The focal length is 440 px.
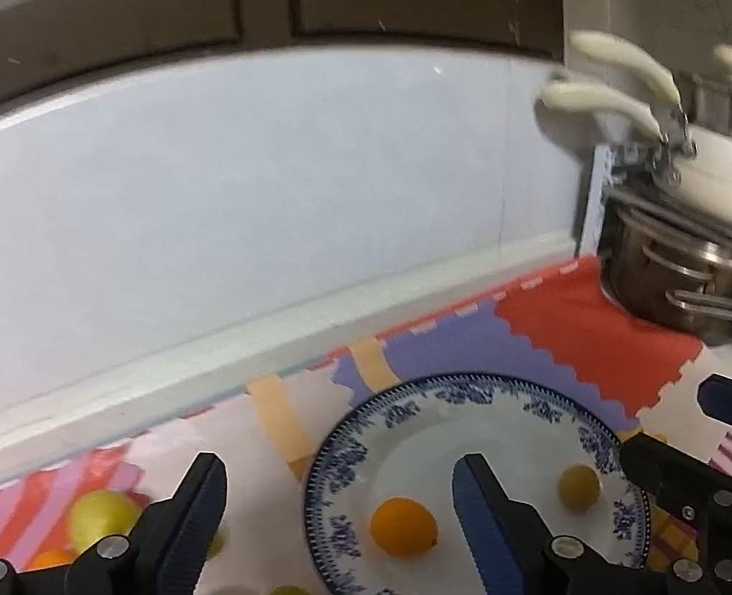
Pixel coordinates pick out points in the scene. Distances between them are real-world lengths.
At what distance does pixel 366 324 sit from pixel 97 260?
0.211 meters

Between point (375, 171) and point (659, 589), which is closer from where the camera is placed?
point (659, 589)

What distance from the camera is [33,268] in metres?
0.215

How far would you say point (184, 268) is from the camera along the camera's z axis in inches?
10.82

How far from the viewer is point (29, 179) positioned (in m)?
0.194

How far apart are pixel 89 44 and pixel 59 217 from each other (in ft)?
0.437

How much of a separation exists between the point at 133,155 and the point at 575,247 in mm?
465

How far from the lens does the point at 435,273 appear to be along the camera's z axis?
0.396 m

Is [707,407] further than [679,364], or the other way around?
[679,364]

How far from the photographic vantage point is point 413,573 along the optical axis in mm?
200

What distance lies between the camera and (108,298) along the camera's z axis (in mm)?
253

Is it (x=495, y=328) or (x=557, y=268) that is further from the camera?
(x=557, y=268)

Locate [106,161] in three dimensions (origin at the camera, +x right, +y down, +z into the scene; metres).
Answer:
(-0.149, -0.084, 0.218)

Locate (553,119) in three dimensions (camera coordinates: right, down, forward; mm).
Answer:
(193, -187, 400)

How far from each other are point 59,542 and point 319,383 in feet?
0.752

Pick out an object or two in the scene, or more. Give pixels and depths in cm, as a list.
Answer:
- orange (403, 527): 20.7 cm

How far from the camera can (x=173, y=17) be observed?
25.2 cm

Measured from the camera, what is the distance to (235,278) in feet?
0.983
